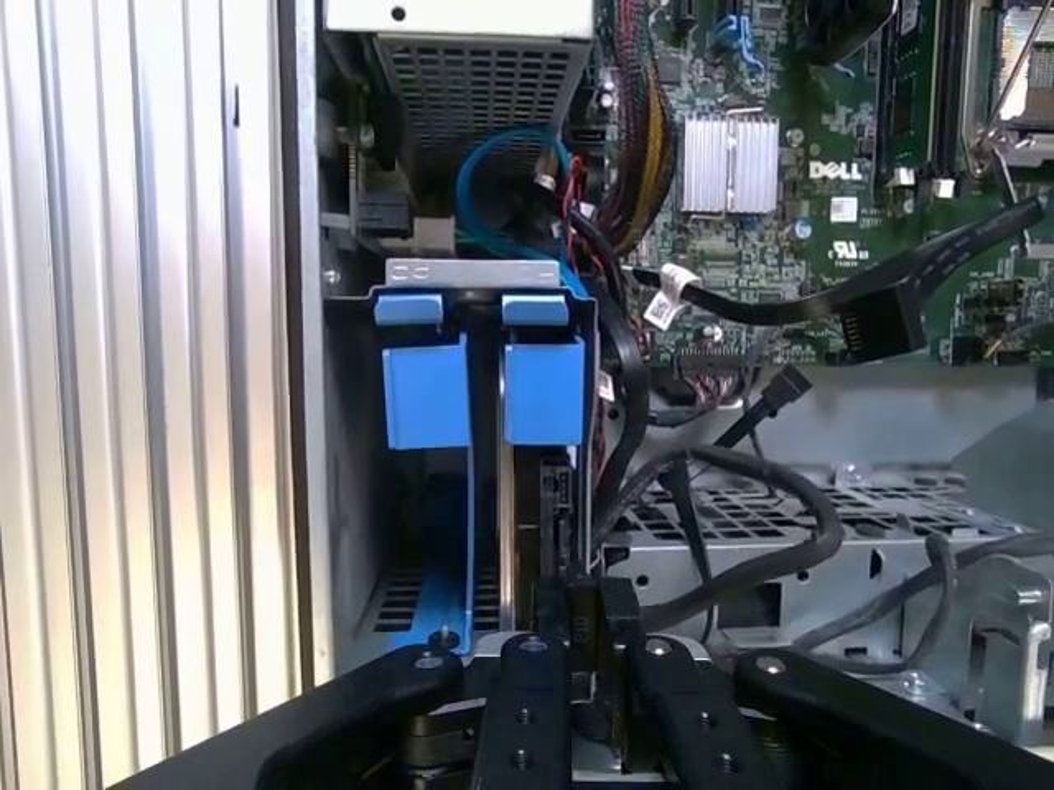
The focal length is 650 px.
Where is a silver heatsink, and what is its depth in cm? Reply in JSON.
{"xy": [730, 165], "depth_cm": 29.4}
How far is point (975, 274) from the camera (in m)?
0.316
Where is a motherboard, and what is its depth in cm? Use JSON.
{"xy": [858, 135], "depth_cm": 30.3}
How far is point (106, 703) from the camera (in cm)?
32.3
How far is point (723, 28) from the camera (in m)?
0.283
